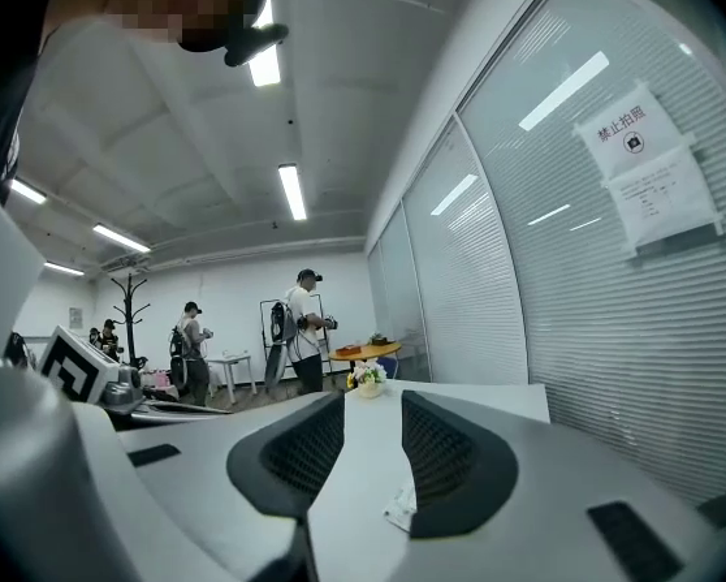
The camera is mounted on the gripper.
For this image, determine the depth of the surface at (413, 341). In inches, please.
90.3 inches
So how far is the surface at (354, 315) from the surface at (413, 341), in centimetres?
216.3 centimetres
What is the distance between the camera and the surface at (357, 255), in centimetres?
459.4 centimetres
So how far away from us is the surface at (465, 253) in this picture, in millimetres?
1205 millimetres
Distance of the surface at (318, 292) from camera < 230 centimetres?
No
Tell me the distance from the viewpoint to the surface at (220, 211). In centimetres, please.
382.4 centimetres
